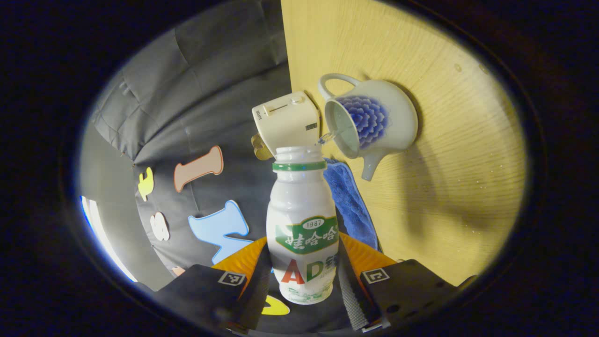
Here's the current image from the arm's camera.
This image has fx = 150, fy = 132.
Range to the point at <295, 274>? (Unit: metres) Maybe 0.088m.
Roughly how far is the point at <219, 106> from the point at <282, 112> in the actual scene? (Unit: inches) Just about 18.4in.
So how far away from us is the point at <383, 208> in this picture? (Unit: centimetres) It's about 24.8cm away.
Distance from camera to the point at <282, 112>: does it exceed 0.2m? Yes
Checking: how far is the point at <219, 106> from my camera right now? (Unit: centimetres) Maybe 57.9cm.
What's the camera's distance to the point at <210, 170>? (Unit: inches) 22.0in or so.
